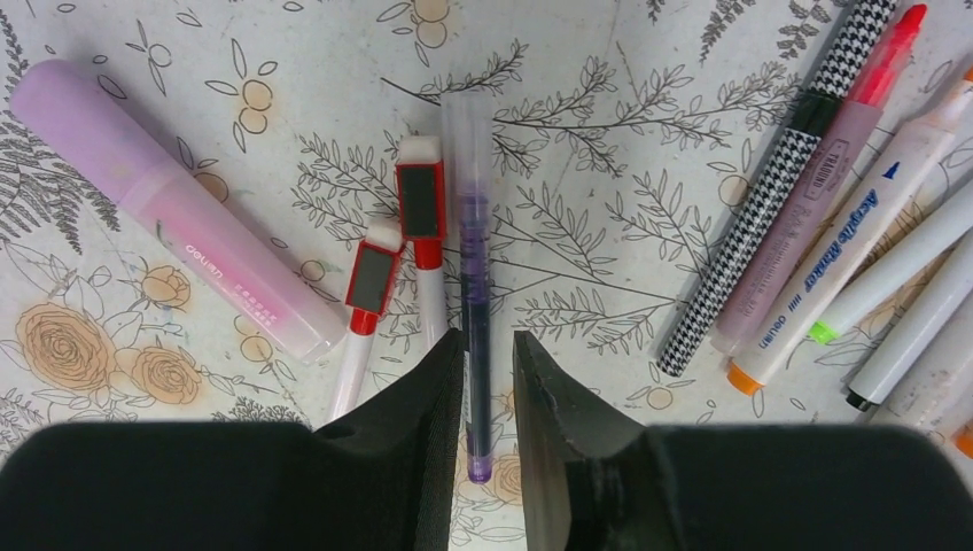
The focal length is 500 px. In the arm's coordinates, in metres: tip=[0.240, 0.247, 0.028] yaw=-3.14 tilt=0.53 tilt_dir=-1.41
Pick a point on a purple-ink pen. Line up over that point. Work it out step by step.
Purple-ink pen: pixel (474, 287)
Where the gripper would land: (494, 315)
Offset right in the picture ~ -0.006 m
Offset up in the picture ~ 0.011 m
Picture right, in the arm's axes = (cos(yaw), sin(yaw)) = (cos(-3.14), sin(-3.14)) = (-1.000, -0.002)
Picture up, in the arm's axes = (-sin(yaw), cos(yaw)) = (0.002, -1.000)
Move = offset right * picture right + offset up * picture up = -0.006 * (-1.000, -0.002) + 0.011 * (0.002, -1.000) = (0.006, -0.011) m
Target = tip + move = (0.240, 0.247) + (0.006, -0.011) = (0.246, 0.236) m
Distance to move = sqrt(0.006**2 + (-0.011)**2) = 0.013 m
Lined up to begin with (within 0.02 m)? 0.013 < 0.02, so yes
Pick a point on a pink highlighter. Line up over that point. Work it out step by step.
Pink highlighter: pixel (172, 218)
Where the gripper would land: (494, 315)
Offset right in the picture ~ -0.099 m
Offset up in the picture ~ 0.034 m
Picture right, in the arm's axes = (cos(yaw), sin(yaw)) = (cos(-3.14), sin(-3.14)) = (-1.000, -0.002)
Picture up, in the arm's axes = (-sin(yaw), cos(yaw)) = (0.002, -1.000)
Move = offset right * picture right + offset up * picture up = -0.099 * (-1.000, -0.002) + 0.034 * (0.002, -1.000) = (0.099, -0.034) m
Target = tip + move = (0.240, 0.247) + (0.099, -0.034) = (0.339, 0.213) m
Distance to move = sqrt(0.099**2 + (-0.034)**2) = 0.105 m
Lined up to begin with (within 0.02 m)? 0.105 >= 0.02, so no
